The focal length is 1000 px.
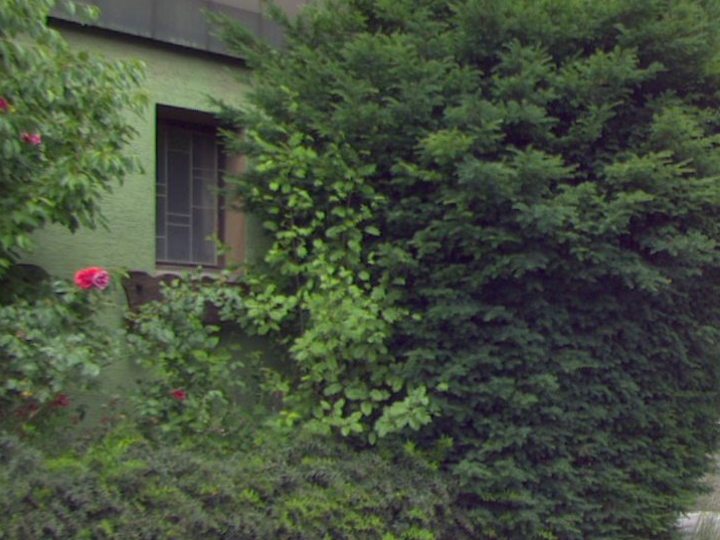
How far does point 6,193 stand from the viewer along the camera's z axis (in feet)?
21.4

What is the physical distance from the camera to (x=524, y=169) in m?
6.14

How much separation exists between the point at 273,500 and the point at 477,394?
1543mm

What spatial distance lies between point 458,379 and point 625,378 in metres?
1.28

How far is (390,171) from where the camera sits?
6.89 m

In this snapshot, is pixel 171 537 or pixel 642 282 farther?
pixel 642 282

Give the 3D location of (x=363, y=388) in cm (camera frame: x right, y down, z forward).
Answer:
(3, 75, 658)

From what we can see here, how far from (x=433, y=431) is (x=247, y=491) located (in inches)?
59.1

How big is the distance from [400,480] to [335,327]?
1.05 meters

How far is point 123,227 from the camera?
836cm

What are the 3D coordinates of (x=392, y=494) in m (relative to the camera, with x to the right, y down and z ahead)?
(0.21, 1.36, 6.24)

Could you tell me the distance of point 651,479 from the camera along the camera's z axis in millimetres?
7228

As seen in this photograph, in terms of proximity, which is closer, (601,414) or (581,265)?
(581,265)

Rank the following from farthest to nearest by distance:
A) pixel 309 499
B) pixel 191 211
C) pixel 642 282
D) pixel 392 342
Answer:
pixel 191 211
pixel 392 342
pixel 642 282
pixel 309 499

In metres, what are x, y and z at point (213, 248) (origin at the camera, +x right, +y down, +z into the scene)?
(-1.30, -0.17, 9.34)

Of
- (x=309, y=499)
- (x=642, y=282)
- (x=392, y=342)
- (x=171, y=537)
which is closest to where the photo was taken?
(x=171, y=537)

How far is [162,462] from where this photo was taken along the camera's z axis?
5.61 metres

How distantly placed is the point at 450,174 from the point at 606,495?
2632mm

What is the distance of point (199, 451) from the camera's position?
6.26 metres

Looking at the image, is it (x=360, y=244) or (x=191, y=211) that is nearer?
(x=360, y=244)

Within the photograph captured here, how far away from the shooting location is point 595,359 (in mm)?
6723

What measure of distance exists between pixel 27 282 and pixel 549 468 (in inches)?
140

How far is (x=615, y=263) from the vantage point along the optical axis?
20.8 feet
